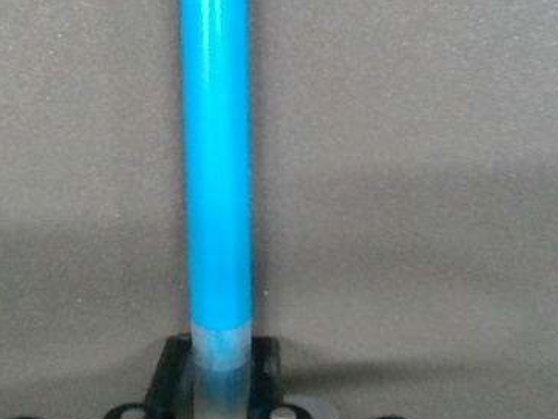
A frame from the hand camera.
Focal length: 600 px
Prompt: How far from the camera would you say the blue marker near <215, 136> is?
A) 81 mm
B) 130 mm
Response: B)

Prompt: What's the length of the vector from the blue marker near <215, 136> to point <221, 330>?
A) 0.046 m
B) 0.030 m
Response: A)

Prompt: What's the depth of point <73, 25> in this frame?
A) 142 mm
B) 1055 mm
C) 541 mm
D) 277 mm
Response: A)

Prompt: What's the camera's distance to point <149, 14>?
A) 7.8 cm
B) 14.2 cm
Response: B)

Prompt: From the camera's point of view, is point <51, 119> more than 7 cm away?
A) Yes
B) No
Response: A)

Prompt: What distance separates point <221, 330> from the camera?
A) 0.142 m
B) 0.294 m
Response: A)

